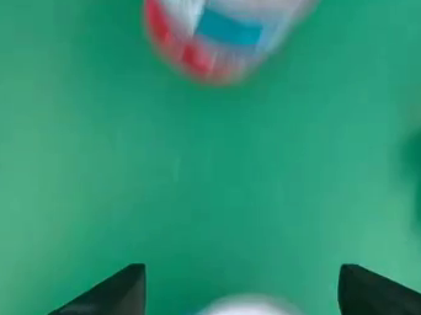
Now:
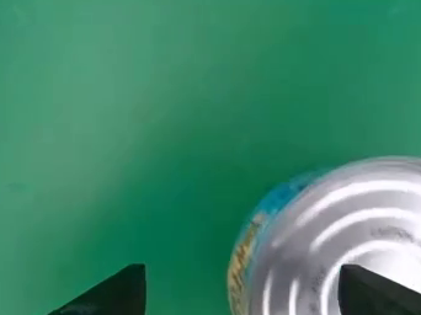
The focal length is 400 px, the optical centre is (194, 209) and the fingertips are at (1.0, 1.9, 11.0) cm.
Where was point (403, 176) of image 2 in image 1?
[258, 312]
